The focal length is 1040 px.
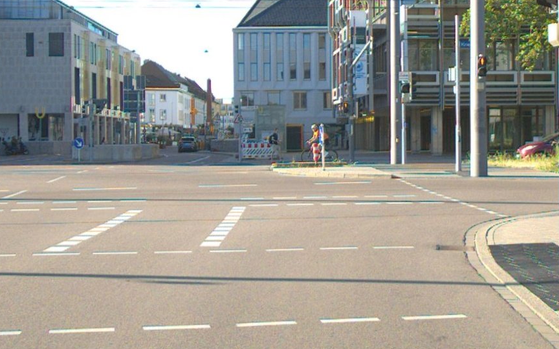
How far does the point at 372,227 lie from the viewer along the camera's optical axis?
51.7 feet

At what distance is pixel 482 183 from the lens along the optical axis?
26267 mm

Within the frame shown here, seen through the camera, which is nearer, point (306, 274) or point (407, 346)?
point (407, 346)

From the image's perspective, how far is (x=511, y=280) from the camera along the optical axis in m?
10.6

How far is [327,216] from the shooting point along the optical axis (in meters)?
18.2

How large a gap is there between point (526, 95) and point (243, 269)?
57.8 m

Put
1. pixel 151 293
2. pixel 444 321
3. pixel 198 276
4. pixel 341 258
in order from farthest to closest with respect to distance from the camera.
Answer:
pixel 341 258, pixel 198 276, pixel 151 293, pixel 444 321

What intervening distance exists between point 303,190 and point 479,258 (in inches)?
489

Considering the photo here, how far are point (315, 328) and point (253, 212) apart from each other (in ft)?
36.1

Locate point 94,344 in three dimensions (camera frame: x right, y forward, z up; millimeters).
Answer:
(-1301, 7527, -1139)

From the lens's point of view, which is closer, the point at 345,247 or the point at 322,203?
the point at 345,247

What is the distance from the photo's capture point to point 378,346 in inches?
292

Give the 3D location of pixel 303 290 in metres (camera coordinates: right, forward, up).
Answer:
(0.23, 9.97, -1.05)

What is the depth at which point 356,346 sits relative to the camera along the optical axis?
750cm

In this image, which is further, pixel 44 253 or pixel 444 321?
pixel 44 253

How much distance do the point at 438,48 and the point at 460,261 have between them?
5561 cm

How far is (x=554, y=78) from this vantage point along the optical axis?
65555 millimetres

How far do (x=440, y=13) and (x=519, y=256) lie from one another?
54220mm

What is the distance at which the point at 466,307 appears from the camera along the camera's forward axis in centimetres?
888

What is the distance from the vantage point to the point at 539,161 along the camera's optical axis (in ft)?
118

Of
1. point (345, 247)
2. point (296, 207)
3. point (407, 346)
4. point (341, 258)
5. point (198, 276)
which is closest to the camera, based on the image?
point (407, 346)

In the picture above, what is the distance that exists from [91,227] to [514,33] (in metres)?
52.9

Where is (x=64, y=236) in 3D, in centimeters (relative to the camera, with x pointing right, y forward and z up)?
(-303, 1505, -82)
